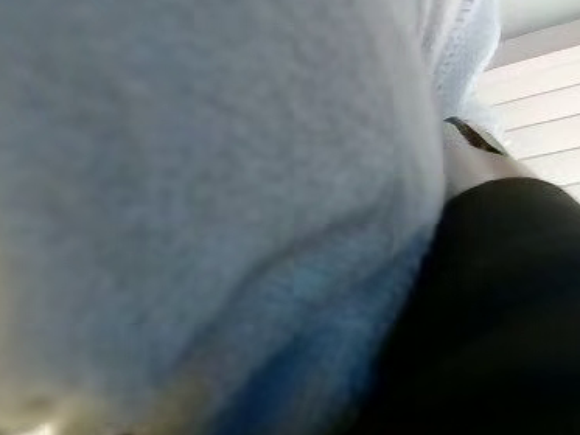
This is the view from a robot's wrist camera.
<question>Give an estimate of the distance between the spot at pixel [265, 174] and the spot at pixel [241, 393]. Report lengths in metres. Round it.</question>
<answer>0.03 metres</answer>
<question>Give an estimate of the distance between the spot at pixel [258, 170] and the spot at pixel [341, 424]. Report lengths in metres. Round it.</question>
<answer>0.03 metres</answer>
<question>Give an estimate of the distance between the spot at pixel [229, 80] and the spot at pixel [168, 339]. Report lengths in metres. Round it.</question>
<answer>0.03 metres</answer>
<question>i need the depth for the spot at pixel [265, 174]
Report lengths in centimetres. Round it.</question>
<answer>6 centimetres</answer>
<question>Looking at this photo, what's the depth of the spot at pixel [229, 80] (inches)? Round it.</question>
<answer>2 inches</answer>
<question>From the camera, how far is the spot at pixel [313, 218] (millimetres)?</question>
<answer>61 millimetres</answer>
